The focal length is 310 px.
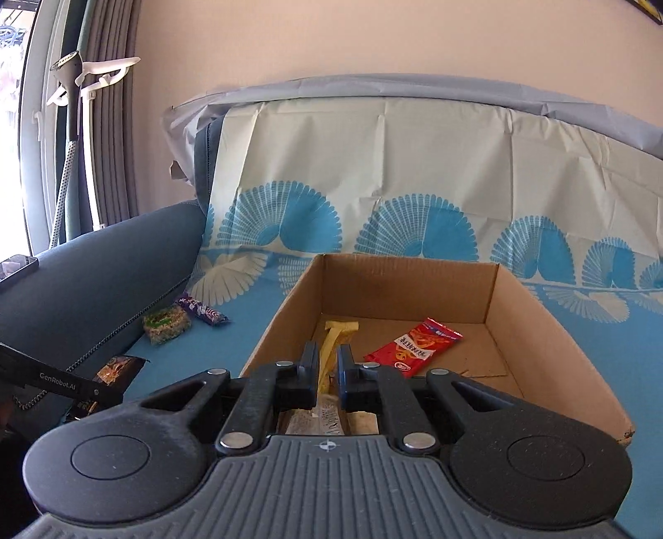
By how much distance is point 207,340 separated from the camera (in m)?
0.454

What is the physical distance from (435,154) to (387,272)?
35.7 centimetres

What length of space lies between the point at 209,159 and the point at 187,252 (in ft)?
0.856

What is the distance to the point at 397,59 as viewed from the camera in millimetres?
707

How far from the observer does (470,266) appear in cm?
41.6

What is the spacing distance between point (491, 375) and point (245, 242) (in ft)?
1.652

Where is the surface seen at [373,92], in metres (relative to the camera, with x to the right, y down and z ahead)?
(0.106, -0.443, 0.639)

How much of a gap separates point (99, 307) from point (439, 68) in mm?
971

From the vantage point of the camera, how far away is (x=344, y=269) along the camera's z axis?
45.0 centimetres

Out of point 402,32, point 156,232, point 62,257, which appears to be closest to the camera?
point 62,257

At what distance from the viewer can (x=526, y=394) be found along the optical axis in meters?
0.281

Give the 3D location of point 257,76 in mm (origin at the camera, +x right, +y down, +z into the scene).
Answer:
(-217, -610, 780)

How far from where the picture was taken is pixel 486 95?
1.987 ft

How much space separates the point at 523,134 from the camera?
592 millimetres

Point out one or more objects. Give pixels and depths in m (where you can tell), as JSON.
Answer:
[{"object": "blue-and-cream fan-print cover", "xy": [373, 174], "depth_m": 0.632}, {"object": "window", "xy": [12, 125]}, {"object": "cardboard box", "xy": [518, 328], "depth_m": 0.332}, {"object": "plain beige wall", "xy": [373, 42], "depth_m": 0.696}, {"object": "blue-grey fabric sofa", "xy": [104, 265], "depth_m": 0.386}, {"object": "thin yellow packet", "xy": [332, 344]}]

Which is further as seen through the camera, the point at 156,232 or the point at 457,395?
the point at 156,232

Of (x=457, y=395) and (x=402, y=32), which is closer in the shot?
(x=457, y=395)

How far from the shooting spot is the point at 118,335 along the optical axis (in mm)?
407
